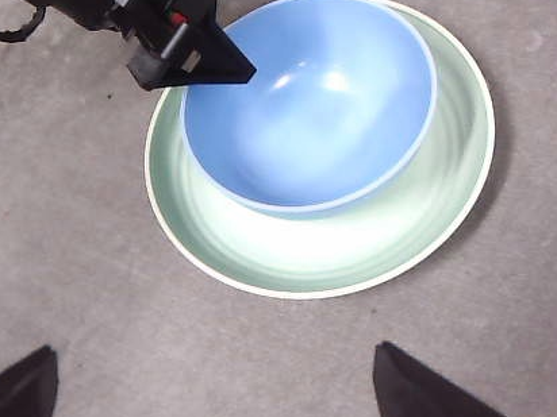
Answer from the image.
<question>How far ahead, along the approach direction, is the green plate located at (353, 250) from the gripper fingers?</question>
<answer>around 0.206 m</answer>
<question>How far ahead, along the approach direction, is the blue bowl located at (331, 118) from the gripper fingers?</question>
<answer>around 0.273 m</answer>
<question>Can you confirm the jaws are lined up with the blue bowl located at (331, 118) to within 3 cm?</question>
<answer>no</answer>
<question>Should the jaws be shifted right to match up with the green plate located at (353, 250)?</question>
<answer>yes</answer>
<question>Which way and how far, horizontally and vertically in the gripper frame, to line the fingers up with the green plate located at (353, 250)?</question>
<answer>right: 0.077 m; down: 0.068 m</answer>
